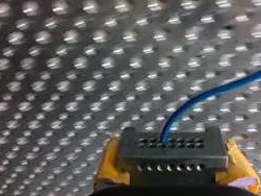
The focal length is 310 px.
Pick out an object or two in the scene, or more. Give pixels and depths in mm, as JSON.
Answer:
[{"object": "dark ribbed block", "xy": [173, 154], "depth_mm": 124}, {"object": "perforated table", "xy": [38, 52], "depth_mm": 228}]

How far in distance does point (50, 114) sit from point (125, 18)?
0.111 m

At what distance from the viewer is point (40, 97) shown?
0.254 meters

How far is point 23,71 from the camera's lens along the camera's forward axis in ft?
0.792

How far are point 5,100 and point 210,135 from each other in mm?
188

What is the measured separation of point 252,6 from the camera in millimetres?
175

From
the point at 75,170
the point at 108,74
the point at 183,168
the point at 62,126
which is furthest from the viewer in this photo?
the point at 75,170

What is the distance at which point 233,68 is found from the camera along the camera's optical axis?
0.663 feet

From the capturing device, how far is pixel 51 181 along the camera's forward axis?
326 millimetres

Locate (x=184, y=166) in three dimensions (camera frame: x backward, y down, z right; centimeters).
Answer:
(-12.4, 2.7, 2.2)

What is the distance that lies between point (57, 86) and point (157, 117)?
79 mm

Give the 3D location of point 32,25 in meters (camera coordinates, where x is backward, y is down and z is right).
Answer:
(-0.215, -0.047, -0.063)

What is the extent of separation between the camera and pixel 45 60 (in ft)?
0.757

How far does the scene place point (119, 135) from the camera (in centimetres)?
26.4

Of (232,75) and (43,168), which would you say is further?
(43,168)

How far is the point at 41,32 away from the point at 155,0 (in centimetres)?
8.0

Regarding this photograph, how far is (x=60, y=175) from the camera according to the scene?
1.041 ft

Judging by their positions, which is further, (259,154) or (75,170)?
(75,170)
